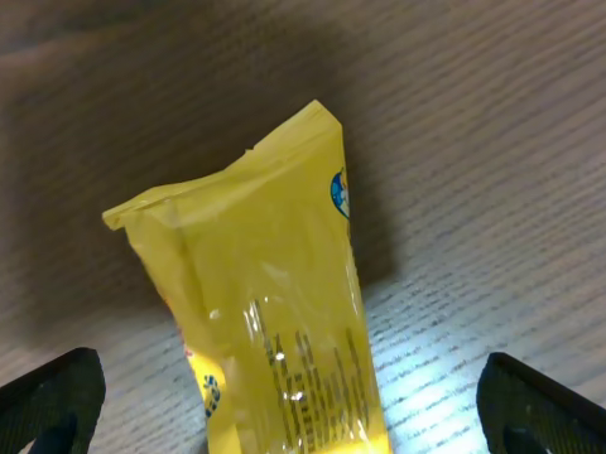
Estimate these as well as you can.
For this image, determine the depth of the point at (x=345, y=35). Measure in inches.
4.5 inches
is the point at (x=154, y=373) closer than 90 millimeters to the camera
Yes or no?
no
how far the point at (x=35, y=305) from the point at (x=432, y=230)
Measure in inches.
4.7 inches
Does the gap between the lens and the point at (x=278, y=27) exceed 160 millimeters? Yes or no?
no
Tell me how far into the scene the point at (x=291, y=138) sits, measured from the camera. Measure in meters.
0.108 meters
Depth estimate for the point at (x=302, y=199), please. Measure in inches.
3.8 inches
